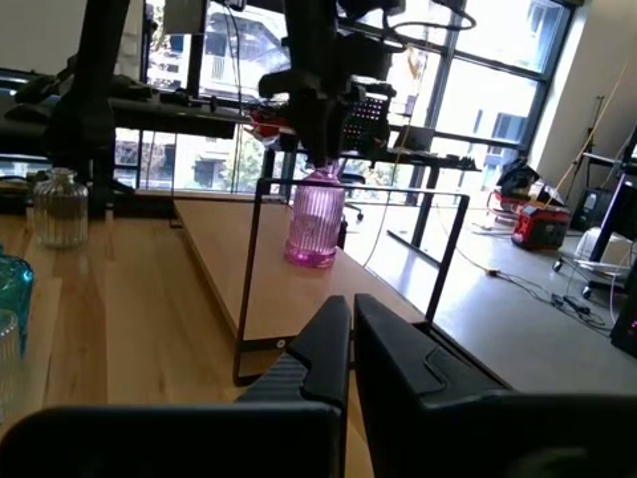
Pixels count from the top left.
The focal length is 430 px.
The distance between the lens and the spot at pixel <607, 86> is 4.779 metres.
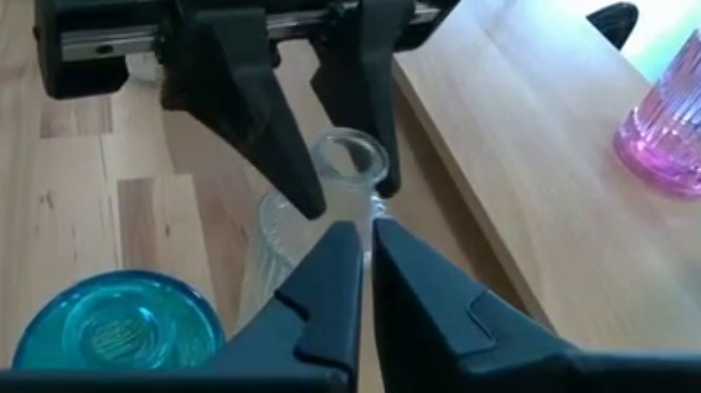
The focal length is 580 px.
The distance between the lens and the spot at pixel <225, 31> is 0.191 metres.
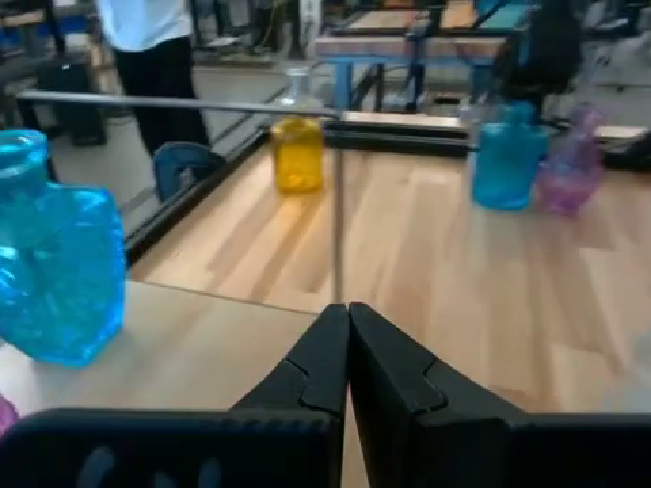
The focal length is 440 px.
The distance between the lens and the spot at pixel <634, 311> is 0.354 metres.
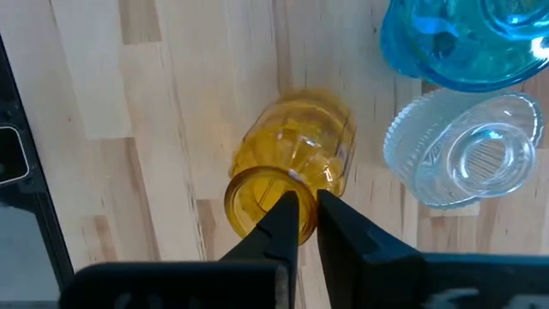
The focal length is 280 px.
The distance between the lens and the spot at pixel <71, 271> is 0.271 metres.
